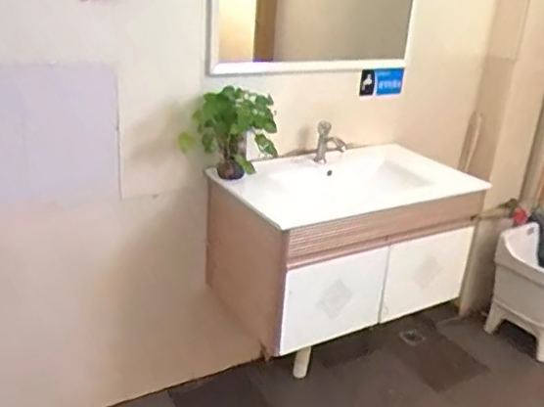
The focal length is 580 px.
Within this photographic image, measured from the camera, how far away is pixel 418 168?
1693 mm

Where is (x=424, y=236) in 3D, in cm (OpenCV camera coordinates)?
(41.6, 9.0, 157.3)

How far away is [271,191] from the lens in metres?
1.51

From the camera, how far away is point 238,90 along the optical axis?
4.495ft

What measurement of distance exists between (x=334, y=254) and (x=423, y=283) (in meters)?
0.35

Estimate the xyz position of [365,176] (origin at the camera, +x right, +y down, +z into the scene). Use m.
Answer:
(0.272, -0.078, 1.674)

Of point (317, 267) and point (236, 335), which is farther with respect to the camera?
point (236, 335)

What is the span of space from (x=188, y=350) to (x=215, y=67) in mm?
875

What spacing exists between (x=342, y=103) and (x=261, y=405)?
88.1 centimetres

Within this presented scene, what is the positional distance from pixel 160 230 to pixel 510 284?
4.201ft

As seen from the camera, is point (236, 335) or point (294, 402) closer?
point (236, 335)

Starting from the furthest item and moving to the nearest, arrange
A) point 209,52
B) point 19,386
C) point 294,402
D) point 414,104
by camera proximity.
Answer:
point 294,402
point 414,104
point 19,386
point 209,52

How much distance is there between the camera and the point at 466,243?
1668 mm

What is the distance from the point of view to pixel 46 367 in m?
1.64

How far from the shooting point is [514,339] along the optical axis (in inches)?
83.99

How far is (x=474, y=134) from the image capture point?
1961 millimetres

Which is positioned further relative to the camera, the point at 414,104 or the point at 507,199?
the point at 507,199

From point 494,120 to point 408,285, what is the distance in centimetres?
70.9

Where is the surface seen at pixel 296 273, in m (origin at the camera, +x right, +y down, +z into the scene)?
(0.061, 0.172, 1.417)

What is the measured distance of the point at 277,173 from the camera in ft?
5.15

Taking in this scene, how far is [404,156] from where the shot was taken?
67.66 inches

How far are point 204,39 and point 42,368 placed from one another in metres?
1.03

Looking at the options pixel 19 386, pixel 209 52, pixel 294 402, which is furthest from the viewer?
pixel 294 402
